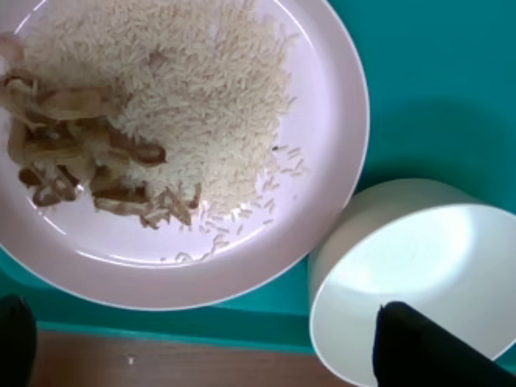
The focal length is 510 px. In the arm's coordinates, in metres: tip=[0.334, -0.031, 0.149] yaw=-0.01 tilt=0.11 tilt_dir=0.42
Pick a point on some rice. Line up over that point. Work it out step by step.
Rice: pixel (154, 31)
Spot straight below the gripper: (172, 96)
Offset right in the image ~ -0.007 m
Offset up in the image ~ 0.028 m
Image right, in the arm's axes = (cos(yaw), sin(yaw)) = (cos(-0.01), sin(-0.01)) = (1.000, -0.010)
Image up, in the arm's axes = (-sin(yaw), cos(yaw)) = (0.010, 1.000)
Move = offset right * image right + offset up * image up = -0.007 * (1.000, -0.010) + 0.028 * (0.010, 1.000) = (-0.007, 0.028) m
Target = tip + move = (0.334, -0.031) + (-0.007, 0.028) = (0.327, -0.003) m
Distance to move = sqrt((-0.007)**2 + 0.028**2) = 0.029 m
Lined up before the move (within 0.02 m)? 0.029 >= 0.02, so no
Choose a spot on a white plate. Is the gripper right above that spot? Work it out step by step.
White plate: pixel (117, 263)
Spot straight below the gripper: (172, 96)
Offset right in the image ~ -0.030 m
Offset up in the image ~ -0.094 m
Image right, in the arm's axes = (cos(yaw), sin(yaw)) = (cos(-0.01), sin(-0.01)) = (1.000, -0.010)
Image up, in the arm's axes = (-sin(yaw), cos(yaw)) = (0.010, 1.000)
Move = offset right * image right + offset up * image up = -0.030 * (1.000, -0.010) + (-0.094) * (0.010, 1.000) = (-0.031, -0.094) m
Target = tip + move = (0.334, -0.031) + (-0.031, -0.094) = (0.303, -0.125) m
Distance to move = sqrt((-0.031)**2 + (-0.094)**2) = 0.099 m
Lined up (within 0.02 m)? 0.099 >= 0.02, so no
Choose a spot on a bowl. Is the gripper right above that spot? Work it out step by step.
Bowl: pixel (428, 249)
Spot straight below the gripper: (172, 96)
Offset right in the image ~ 0.143 m
Offset up in the image ~ -0.097 m
Image right, in the arm's axes = (cos(yaw), sin(yaw)) = (cos(-0.01), sin(-0.01)) = (1.000, -0.010)
Image up, in the arm's axes = (-sin(yaw), cos(yaw)) = (0.010, 1.000)
Move = offset right * image right + offset up * image up = 0.143 * (1.000, -0.010) + (-0.097) * (0.010, 1.000) = (0.142, -0.098) m
Target = tip + move = (0.334, -0.031) + (0.142, -0.098) = (0.476, -0.129) m
Distance to move = sqrt(0.142**2 + (-0.098)**2) = 0.173 m
Lined up (within 0.02 m)? 0.173 >= 0.02, so no
